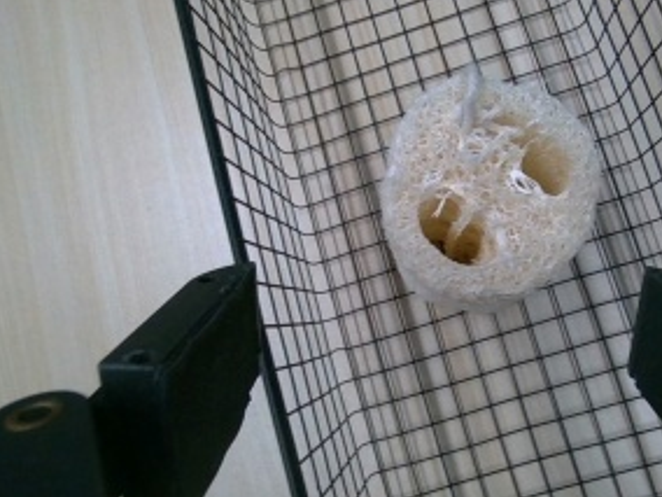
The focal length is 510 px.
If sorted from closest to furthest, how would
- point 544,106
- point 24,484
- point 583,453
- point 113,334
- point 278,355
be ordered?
1. point 24,484
2. point 544,106
3. point 583,453
4. point 278,355
5. point 113,334

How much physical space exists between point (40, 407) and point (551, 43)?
22.7 centimetres

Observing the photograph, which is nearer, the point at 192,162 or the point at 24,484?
the point at 24,484

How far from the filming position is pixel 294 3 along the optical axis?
0.247 m

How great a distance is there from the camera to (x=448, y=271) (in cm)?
13.6

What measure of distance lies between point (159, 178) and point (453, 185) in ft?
0.534

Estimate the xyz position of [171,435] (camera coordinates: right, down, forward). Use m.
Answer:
(-0.020, 0.024, 0.067)

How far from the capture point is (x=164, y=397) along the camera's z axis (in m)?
0.066

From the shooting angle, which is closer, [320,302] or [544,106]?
[544,106]

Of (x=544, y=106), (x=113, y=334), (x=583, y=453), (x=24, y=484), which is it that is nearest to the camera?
(x=24, y=484)

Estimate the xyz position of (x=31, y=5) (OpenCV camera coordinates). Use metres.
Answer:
(-0.152, -0.125, 0.282)

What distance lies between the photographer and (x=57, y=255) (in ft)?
0.853

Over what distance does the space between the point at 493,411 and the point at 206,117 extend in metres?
0.155

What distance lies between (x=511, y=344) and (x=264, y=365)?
0.111 meters

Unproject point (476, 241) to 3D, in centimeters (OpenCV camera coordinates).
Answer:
(4.2, -0.2, 14.3)

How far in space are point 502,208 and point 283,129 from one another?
0.439 feet

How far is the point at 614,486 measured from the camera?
0.613ft

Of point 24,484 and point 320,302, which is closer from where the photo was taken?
point 24,484

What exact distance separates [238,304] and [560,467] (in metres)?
0.169

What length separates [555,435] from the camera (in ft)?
0.639

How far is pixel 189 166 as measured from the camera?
24.9 centimetres

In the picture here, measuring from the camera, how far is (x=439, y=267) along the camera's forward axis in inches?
5.37

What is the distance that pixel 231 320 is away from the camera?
86mm
